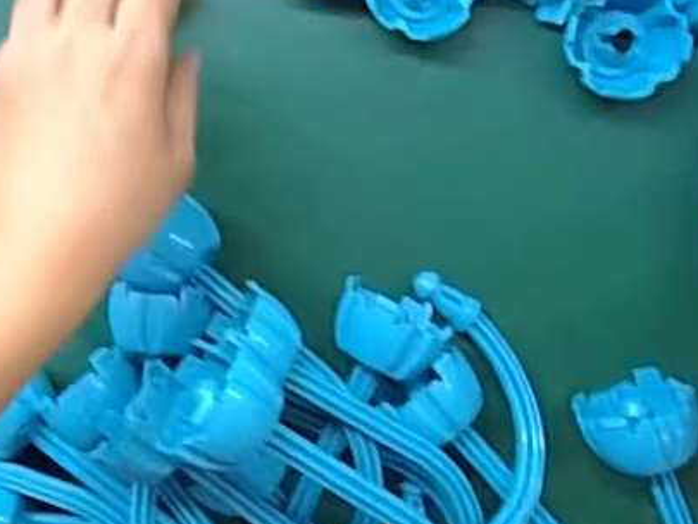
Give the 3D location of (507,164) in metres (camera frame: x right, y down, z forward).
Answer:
(0.072, -0.047, 0.468)

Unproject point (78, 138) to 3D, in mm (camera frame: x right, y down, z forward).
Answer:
(-93, -42, 320)

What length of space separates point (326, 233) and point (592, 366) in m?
0.137

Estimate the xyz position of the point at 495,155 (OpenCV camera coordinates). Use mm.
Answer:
(67, -51, 468)

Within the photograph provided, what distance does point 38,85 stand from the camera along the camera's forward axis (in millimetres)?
327

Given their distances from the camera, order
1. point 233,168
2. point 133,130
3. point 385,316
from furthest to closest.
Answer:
point 233,168 → point 385,316 → point 133,130

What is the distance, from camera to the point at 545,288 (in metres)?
0.474

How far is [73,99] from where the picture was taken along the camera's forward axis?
0.323 metres

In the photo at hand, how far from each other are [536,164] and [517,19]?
0.067 meters

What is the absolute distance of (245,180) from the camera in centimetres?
47.3

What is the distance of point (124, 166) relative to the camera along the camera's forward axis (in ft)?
1.062

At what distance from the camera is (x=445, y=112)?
1.533 ft

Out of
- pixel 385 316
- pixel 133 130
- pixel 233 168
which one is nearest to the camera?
pixel 133 130

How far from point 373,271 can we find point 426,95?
0.291 ft

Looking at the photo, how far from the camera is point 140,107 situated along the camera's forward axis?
32.4 cm

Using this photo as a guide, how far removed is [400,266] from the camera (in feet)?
1.577

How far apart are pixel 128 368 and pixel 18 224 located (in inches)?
5.48

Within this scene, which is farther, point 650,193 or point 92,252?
point 650,193

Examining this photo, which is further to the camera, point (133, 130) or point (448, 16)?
point (448, 16)

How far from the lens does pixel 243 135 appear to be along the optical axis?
1.538ft

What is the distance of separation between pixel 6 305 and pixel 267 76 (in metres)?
0.202

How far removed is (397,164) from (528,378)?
0.117 m
